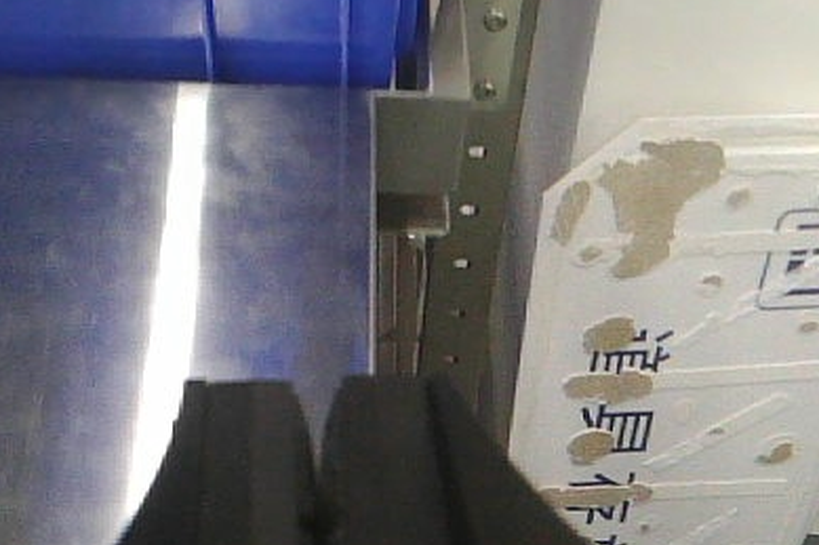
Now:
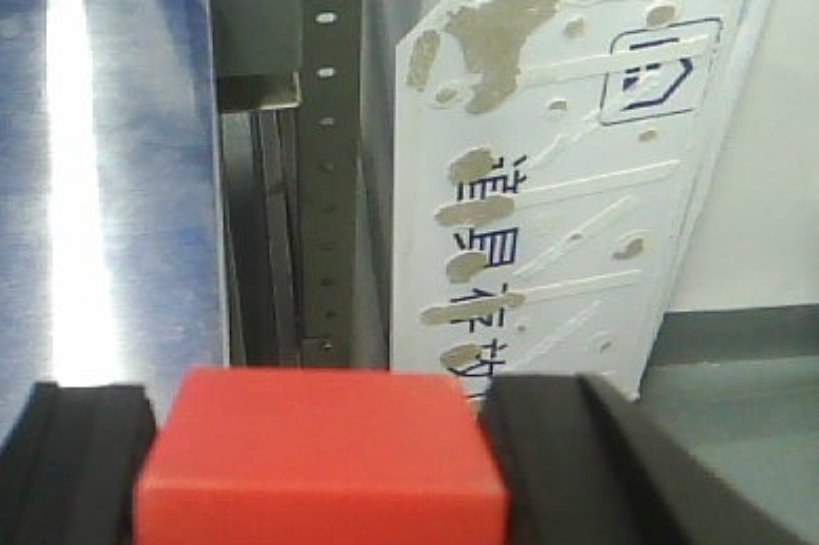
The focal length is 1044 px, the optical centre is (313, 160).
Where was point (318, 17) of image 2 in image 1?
[470, 150]
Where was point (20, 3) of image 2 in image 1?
[182, 85]
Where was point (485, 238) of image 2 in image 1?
[615, 418]
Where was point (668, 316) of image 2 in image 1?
[811, 538]
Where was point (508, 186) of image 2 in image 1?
[647, 363]
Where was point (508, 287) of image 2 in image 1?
[635, 477]
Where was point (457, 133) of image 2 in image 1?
[599, 297]
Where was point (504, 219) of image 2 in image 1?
[639, 400]
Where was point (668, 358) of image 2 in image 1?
out of view
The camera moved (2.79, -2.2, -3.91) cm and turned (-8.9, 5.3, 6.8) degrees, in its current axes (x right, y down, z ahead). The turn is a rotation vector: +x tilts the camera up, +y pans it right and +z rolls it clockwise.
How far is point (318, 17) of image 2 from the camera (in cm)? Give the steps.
In image 1: (470, 150)
Lens distortion: small
Corrected for the turn = (470, 150) rotated by (8.9, -5.3, -6.8) degrees = (362, -26)
Shift in x = 362 - 318 = 44 px
Pixels from centre = 362 - 313 = 49 px
Depth = (focal length * move right - pixels from centre * move ahead) / shift = (1044 * 2.79 - 49 * (-3.91)) / 44 = (2912.76 - (-191.59)) / 44 = 3104.35 / 44 = 70.6 cm
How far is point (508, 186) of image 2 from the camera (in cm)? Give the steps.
In image 1: (647, 363)
Lens distortion: small
Corrected for the turn = (647, 363) rotated by (8.9, -5.3, -6.8) degrees = (550, 162)
Shift in x = 550 - 508 = 42 px
Pixels from centre = 550 - 313 = 237 px
Depth = (focal length * move right - pixels from centre * move ahead) / shift = (1044 * 2.79 - 237 * (-3.91)) / 42 = (2912.76 - (-926.67)) / 42 = 3839.43 / 42 = 91.4 cm
